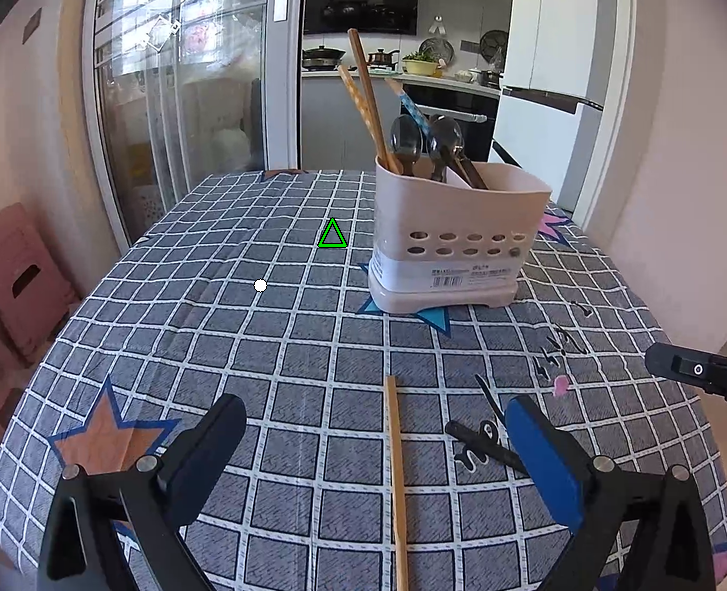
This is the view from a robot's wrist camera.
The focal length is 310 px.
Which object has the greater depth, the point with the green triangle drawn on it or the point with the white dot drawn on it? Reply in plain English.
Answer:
Comparing the point with the green triangle drawn on it with the point with the white dot drawn on it, the object at greater depth is the point with the green triangle drawn on it.
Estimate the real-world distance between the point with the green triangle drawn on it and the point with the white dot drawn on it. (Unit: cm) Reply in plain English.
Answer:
The distance separating the point with the green triangle drawn on it and the point with the white dot drawn on it is roughly 13.1 cm.
